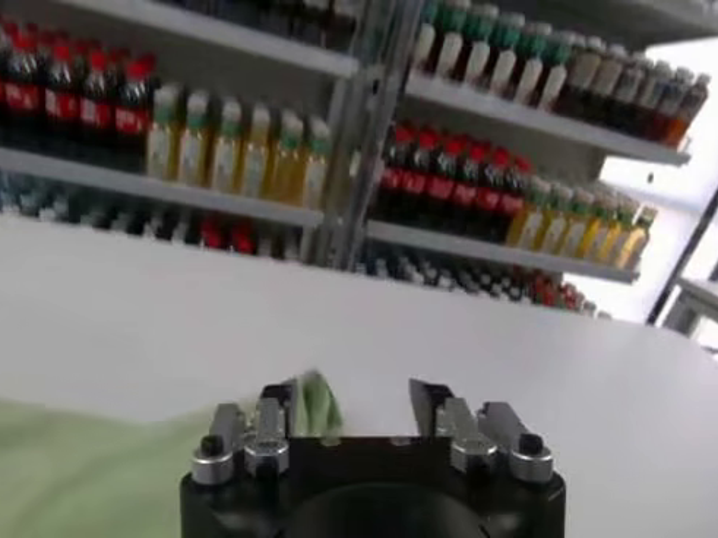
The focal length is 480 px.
Along the camera's viewing axis, the point at x=540, y=133 is 1637 mm out.
Of the point at x=98, y=353 and the point at x=288, y=126, the more distant from the viewpoint is the point at x=288, y=126.
From the lens, the point at x=502, y=195 is about 1321 mm away.
